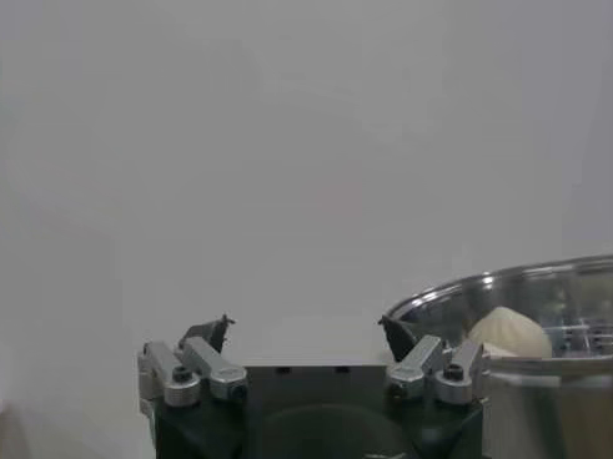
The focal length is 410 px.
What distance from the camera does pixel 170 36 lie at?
0.651 meters

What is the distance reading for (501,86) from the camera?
0.715 meters

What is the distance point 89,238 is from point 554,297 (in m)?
0.659

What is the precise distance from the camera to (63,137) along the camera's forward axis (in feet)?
2.104

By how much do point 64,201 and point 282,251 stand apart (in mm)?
368

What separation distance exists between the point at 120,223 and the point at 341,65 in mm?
450

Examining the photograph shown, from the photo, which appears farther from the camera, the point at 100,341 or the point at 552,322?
the point at 100,341

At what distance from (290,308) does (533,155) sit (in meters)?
0.494

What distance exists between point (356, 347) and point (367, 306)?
74 millimetres

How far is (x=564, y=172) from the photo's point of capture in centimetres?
73.1

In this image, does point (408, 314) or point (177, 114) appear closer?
point (408, 314)

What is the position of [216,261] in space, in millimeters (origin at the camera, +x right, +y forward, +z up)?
(-151, 682, -53)

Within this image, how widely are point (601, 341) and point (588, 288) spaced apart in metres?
0.053

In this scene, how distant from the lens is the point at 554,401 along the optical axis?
229mm

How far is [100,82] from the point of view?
64.3cm

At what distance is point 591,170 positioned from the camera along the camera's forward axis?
2.411 feet

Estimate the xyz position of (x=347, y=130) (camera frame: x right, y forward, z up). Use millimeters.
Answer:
(68, 692, 166)

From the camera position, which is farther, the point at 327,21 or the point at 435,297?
the point at 327,21

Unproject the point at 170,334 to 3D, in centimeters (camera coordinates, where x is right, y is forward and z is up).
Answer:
(-23.1, 68.2, -17.8)

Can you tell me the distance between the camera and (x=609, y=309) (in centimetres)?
42.8

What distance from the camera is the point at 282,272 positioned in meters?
0.694
